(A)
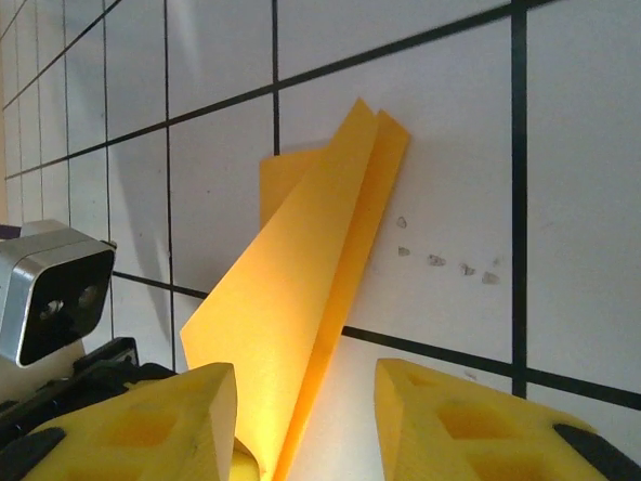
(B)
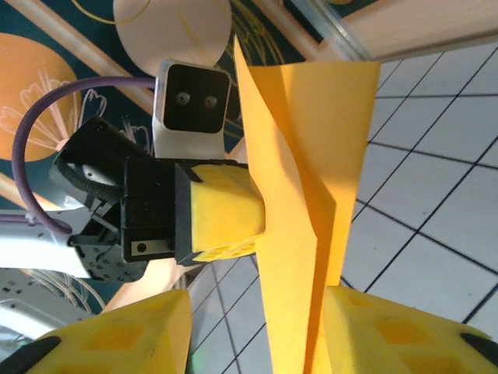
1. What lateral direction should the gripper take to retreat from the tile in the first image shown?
Left.
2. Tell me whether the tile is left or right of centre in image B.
Right.
